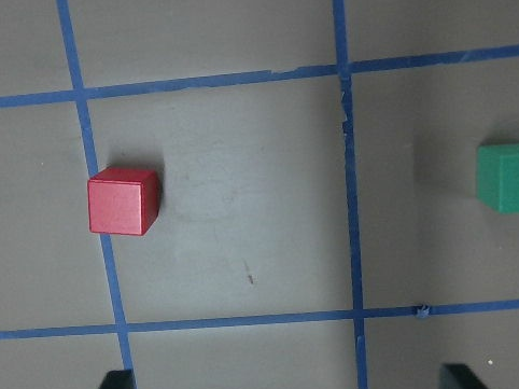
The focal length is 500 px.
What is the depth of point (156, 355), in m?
0.522
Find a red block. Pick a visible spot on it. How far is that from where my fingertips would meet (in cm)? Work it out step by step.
Where the fingertips would meet: at (282, 378), depth ≈ 16.0 cm
Red block: at (123, 194), depth ≈ 42.6 cm
Forward = object depth - fingertip depth = 42.6 - 16.0 = 26.6 cm
Right of the fingertips ≈ -11.5 cm
Down from the fingertips ≈ -6.1 cm
Straight-line distance = sqrt(forward^2 + right^2 + down^2) = sqrt(26.6^2 + (-11.5)^2 + (-6.1)^2) = 29.6 cm
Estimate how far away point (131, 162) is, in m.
0.471
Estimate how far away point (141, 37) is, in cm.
44.0
